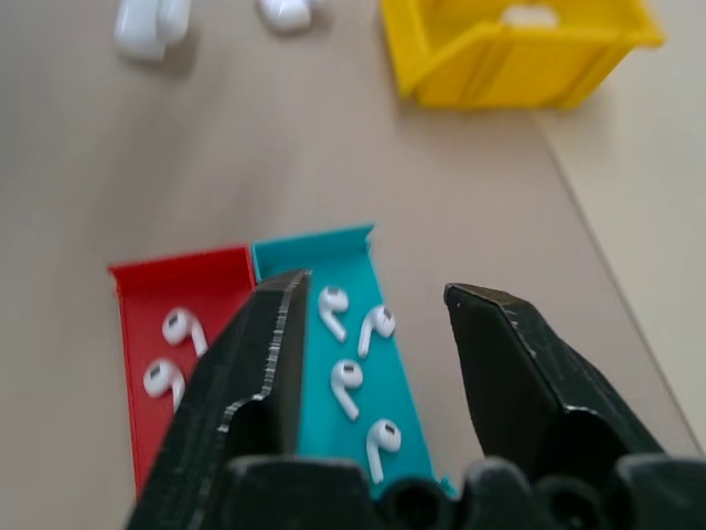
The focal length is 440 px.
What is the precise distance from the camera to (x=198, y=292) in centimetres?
23.9

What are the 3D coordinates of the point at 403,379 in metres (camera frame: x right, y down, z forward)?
(0.031, 0.064, 0.243)

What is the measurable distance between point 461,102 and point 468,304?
273 millimetres

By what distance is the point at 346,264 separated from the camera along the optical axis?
0.262 meters

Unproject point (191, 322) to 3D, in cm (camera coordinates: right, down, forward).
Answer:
(-8.2, 3.1, 22.7)

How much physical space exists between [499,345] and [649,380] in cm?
26.2

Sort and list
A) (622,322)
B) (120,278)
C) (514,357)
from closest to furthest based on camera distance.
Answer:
(514,357), (120,278), (622,322)

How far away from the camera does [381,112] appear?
0.315 m

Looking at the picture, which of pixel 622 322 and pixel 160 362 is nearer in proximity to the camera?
pixel 160 362

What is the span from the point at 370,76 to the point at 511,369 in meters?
0.300

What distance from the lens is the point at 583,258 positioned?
0.980 feet

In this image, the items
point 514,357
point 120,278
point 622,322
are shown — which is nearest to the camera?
point 514,357

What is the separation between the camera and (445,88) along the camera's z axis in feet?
1.004

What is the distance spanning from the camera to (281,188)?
0.277 meters

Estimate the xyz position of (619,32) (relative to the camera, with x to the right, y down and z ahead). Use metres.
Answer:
(0.181, -0.154, 0.288)

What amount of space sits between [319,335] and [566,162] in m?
0.231

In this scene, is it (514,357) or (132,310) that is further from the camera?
(132,310)

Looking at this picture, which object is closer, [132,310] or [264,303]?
[264,303]

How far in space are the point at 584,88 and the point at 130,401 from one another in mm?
370

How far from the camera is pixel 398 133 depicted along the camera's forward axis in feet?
1.016

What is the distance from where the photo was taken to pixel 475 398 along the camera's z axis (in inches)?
3.38

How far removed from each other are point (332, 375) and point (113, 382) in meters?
0.112

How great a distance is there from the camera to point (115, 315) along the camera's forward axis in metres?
0.231
